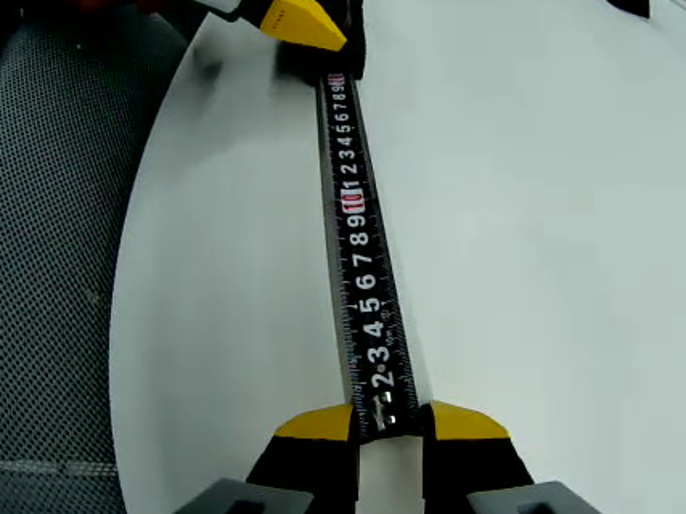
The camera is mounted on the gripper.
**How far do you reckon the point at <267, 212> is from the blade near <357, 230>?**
~5.7 cm

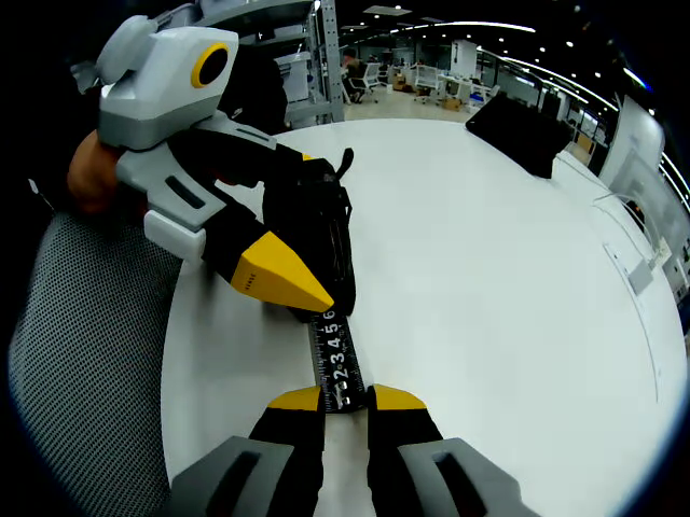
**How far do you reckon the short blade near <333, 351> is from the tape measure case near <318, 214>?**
~7.7 cm

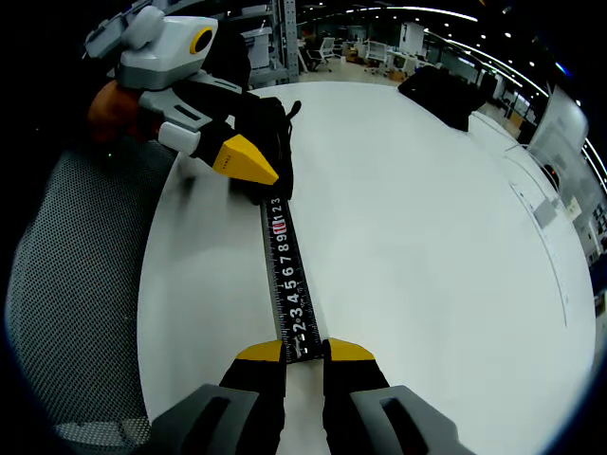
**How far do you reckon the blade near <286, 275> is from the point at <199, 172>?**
~19.0 cm

